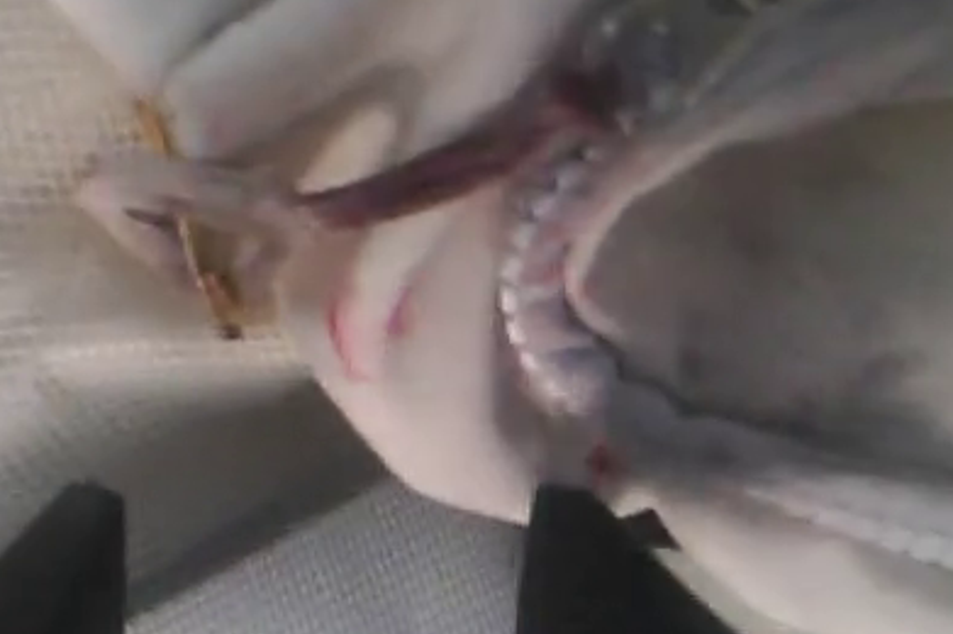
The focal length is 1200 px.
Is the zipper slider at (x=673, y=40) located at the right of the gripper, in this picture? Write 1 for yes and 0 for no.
1

